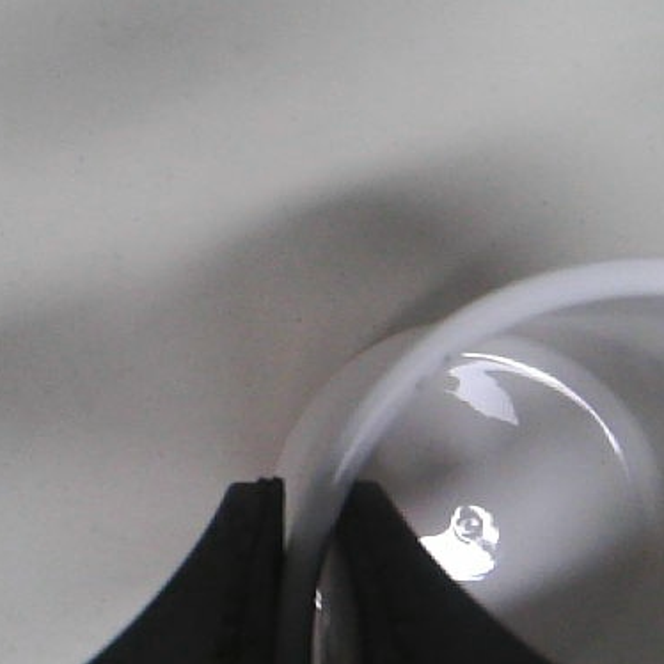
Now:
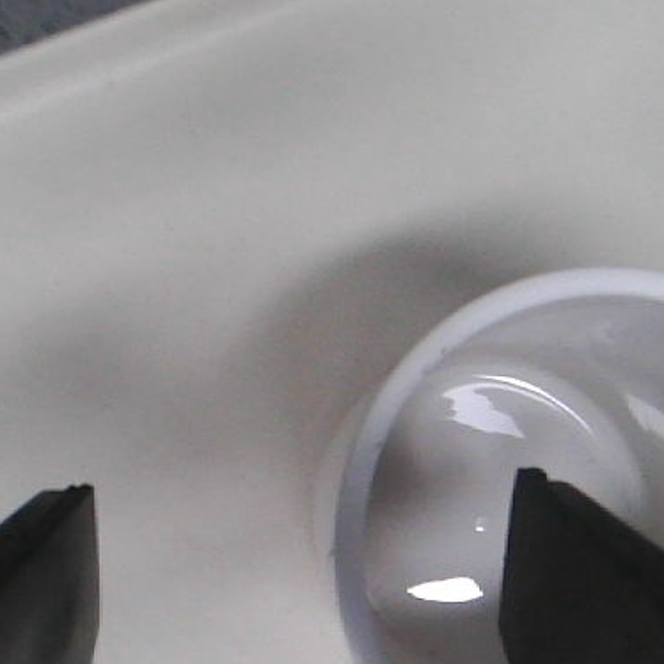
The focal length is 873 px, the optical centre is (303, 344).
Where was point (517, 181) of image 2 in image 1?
[511, 126]
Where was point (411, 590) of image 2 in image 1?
hidden
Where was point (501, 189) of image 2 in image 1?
[493, 134]
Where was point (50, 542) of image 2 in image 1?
on the gripper
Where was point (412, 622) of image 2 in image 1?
hidden
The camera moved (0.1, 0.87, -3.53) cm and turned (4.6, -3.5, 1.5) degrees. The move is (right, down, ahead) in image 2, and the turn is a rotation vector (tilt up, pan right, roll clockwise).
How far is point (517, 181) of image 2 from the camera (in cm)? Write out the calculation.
Same point in image 1: (511, 126)
Lens distortion: small
Corrected for the turn = (511, 126) rotated by (-4.6, 3.5, -1.5) degrees = (559, 190)
Shift in x = 559 - 517 = 42 px
Pixels from centre = 559 - 303 = 256 px
Depth = (focal length * move right - pixels from centre * move ahead) / shift = (873 * 0.1 - 256 * (-3.53)) / 42 = (87.3 - (-903.68)) / 42 = 990.98 / 42 = 23.6 cm
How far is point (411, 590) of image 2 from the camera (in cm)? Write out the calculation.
Same point in image 1: hidden, so can't triangulate
Depth by eye: about 22.0 cm
